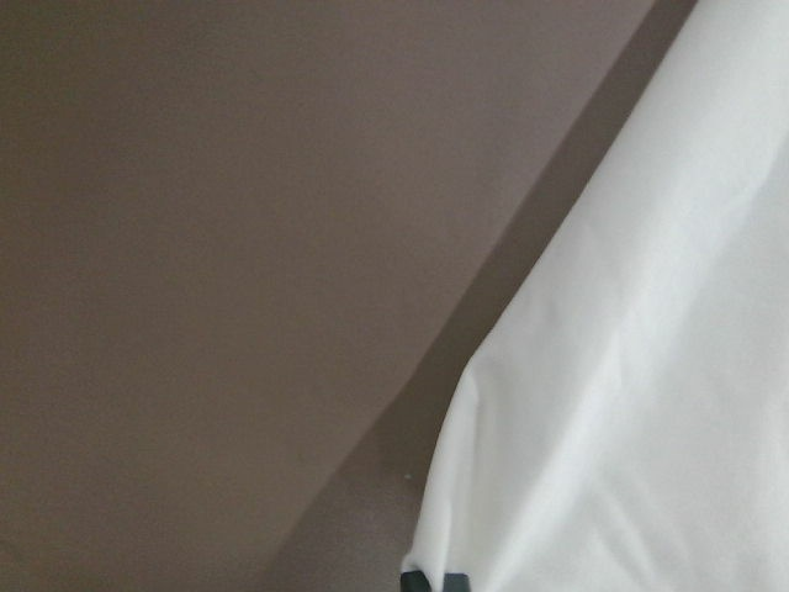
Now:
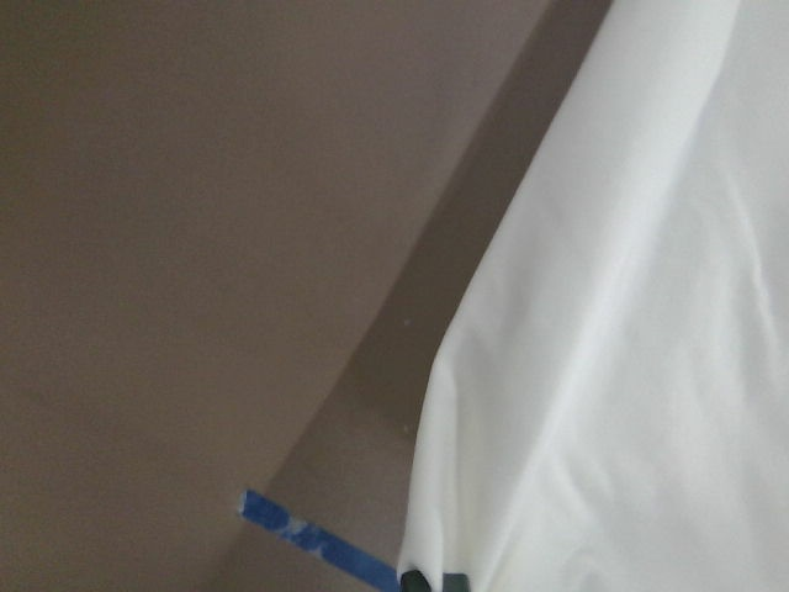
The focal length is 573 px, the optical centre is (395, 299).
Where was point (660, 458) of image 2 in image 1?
out of view
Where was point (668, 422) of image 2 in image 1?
out of view
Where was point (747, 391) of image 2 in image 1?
out of view
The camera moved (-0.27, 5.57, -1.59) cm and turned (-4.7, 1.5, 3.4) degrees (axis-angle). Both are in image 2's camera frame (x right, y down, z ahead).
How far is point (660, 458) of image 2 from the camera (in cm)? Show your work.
In image 1: out of view, so can't triangulate
Estimated depth ≈ 23.1 cm
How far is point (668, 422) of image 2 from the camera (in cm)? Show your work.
In image 1: out of view, so can't triangulate
Estimated depth ≈ 23.1 cm
